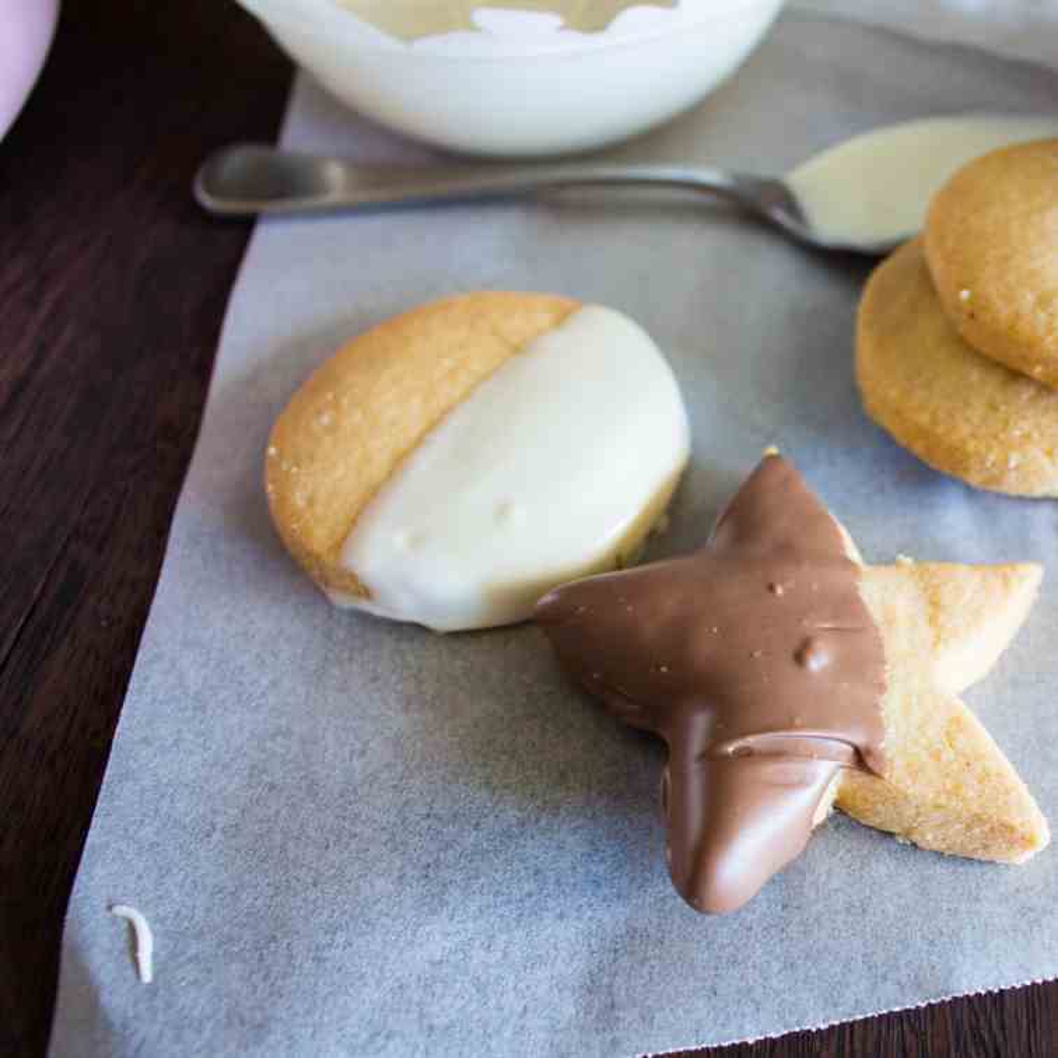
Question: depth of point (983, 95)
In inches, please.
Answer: 11.8 in

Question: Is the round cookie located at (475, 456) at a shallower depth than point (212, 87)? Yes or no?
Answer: yes

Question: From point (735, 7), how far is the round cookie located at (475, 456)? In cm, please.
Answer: 7.9 cm

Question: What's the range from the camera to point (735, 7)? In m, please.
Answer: 0.263 m

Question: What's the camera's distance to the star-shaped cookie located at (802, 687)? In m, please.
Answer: 0.213 m

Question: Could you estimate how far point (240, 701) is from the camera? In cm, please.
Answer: 23.8 cm

